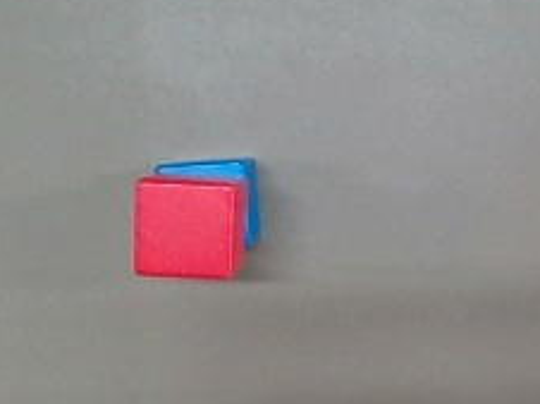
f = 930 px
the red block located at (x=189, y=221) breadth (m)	0.05
